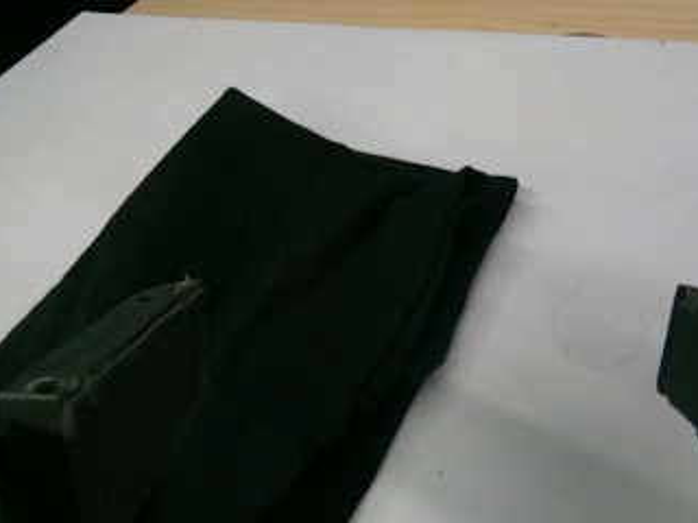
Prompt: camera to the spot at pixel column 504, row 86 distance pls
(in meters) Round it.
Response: 0.25m

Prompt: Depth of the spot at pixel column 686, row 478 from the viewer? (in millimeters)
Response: 127mm

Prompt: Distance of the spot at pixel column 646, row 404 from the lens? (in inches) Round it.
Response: 6in

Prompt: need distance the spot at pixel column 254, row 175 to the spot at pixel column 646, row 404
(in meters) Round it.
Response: 0.21m

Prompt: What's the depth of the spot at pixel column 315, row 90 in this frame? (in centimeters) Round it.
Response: 31cm

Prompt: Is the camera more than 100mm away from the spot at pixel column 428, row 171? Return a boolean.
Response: True

